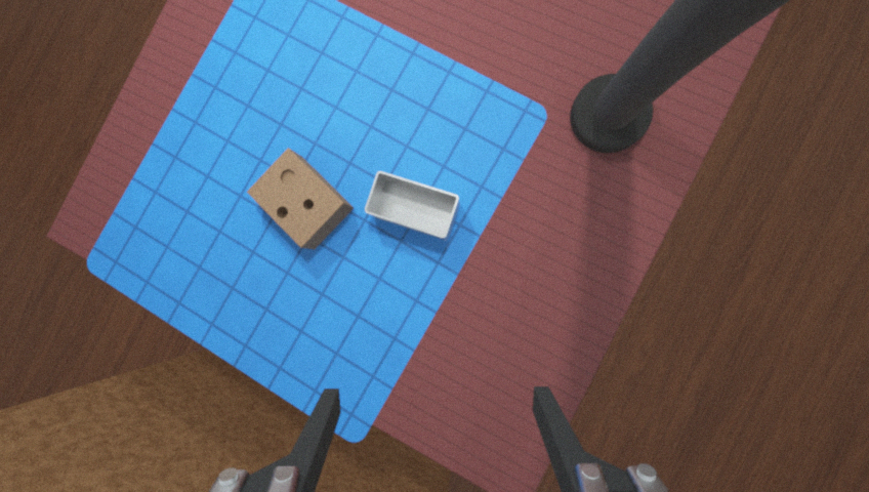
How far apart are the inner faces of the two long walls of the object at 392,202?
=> About 0.047 metres.
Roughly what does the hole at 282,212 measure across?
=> About 0.014 metres.
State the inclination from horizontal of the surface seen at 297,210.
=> About 1 deg.
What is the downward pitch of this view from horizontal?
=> About 83 deg.
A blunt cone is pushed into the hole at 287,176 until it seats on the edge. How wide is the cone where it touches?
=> About 0.019 metres.
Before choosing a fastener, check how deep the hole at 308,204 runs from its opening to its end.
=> About 0.021 metres.
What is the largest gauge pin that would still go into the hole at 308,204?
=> About 0.013 metres.
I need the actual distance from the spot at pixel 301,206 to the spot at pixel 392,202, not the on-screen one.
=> About 0.109 metres.
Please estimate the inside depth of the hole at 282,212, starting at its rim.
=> About 0.018 metres.
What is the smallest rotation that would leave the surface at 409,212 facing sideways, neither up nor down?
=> About 90 deg.
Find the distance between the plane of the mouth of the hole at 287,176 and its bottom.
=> About 0.005 metres.
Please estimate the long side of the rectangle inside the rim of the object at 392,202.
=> About 0.096 metres.
